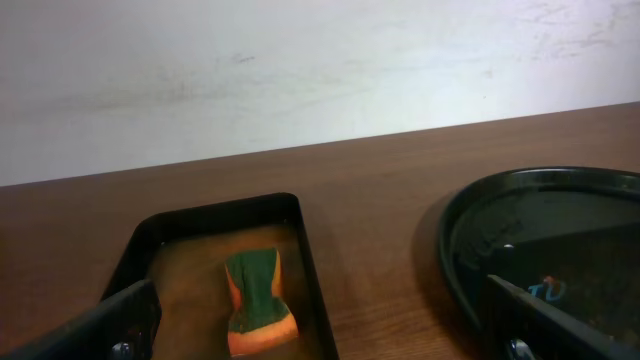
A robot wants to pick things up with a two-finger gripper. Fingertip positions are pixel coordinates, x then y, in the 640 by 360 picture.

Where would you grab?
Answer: [[112, 290], [154, 270]]

